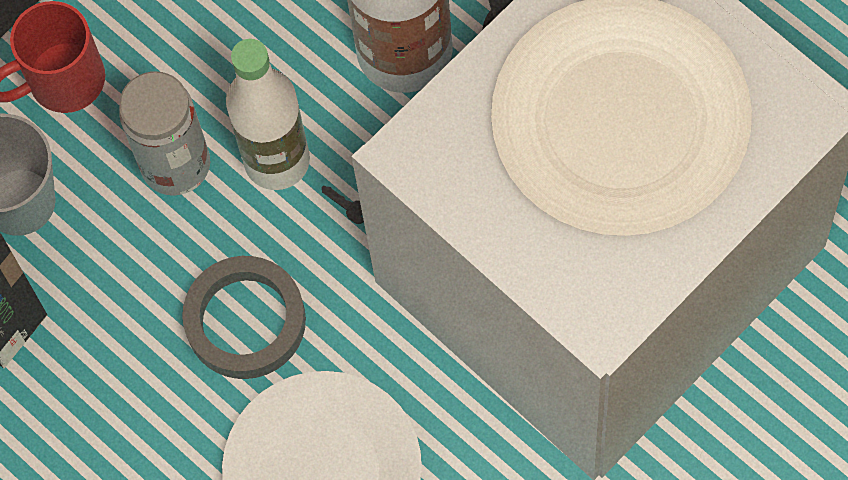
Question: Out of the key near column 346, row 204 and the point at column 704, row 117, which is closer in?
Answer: The point at column 704, row 117.

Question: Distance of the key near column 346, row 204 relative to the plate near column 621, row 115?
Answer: 0.39 m.

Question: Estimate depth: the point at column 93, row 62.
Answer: 2.36 m.

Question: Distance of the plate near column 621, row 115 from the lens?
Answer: 2.05 m.

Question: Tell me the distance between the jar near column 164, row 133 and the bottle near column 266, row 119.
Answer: 0.09 m.

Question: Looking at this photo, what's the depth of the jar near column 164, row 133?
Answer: 2.24 m.

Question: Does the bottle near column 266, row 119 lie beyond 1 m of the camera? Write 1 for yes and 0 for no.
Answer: 1

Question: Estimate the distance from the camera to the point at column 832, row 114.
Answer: 2.04 m.

